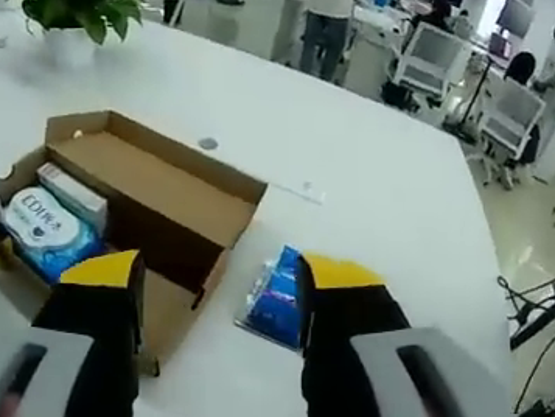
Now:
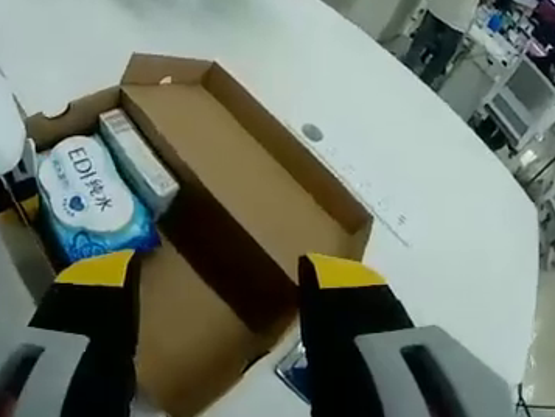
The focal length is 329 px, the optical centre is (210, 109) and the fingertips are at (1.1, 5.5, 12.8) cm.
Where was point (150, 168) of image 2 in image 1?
[83, 195]
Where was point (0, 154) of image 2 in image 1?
out of view
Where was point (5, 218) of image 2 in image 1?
out of view
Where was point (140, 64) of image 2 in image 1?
[55, 125]
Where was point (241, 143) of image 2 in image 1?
[148, 164]
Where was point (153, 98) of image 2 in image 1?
[71, 148]
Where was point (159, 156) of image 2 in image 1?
[87, 185]
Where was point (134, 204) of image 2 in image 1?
[78, 222]
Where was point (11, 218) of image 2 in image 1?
out of view
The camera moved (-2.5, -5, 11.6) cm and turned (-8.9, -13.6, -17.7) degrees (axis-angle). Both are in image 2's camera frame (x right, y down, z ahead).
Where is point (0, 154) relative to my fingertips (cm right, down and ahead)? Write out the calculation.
Same point in image 1: out of view, so can't triangulate
Estimated depth ≈ 17.3 cm
Right of the camera ≈ -13.0 cm
Down from the camera ≈ 2.8 cm
Offset = (right, down, depth) − fingertips = (-13.0, 2.8, 17.3) − (1.1, 5.5, 12.8) = (-14.1, -2.7, 4.5) cm
Between the fingers? no
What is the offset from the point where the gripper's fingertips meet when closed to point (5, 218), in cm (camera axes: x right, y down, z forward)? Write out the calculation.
Same point in image 1: out of view, so can't triangulate
Estimated depth ≈ 25.6 cm
Right of the camera ≈ -19.5 cm
Down from the camera ≈ 10.4 cm
Offset = (right, down, depth) − fingertips = (-19.5, 10.4, 25.6) − (1.1, 5.5, 12.8) = (-20.6, 4.9, 12.8) cm
Between the fingers? no
